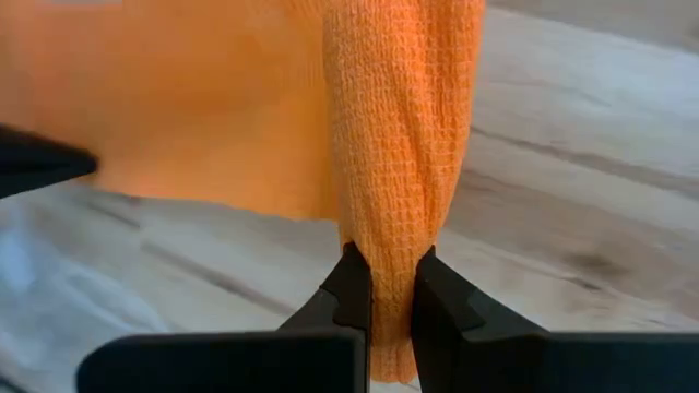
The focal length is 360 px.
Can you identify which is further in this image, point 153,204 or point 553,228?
point 153,204

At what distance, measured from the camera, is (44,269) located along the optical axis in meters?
0.261

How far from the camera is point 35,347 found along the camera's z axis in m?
0.305

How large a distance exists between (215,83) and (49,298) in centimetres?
24.7

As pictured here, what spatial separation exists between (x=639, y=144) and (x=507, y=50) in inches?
2.25

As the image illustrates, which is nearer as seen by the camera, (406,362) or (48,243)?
(406,362)

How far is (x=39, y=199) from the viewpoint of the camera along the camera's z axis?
0.235 m

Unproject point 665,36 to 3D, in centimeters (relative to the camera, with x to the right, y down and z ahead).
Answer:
(10.0, -5.2, 11.2)

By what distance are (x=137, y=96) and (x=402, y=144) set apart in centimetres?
14.7

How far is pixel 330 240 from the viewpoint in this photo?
6.92 inches

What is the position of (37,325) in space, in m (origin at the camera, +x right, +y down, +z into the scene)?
(-0.264, 0.106, 0.291)

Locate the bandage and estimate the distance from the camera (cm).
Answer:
[390,236], 8.7 cm

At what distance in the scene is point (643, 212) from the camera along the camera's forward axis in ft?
0.427

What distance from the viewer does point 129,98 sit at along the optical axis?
0.171 meters

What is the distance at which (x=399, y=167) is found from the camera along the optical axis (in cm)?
8.8

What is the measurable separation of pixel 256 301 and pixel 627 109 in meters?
0.197

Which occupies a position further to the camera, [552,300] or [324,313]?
[552,300]

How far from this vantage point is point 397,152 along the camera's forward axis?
8.7 cm
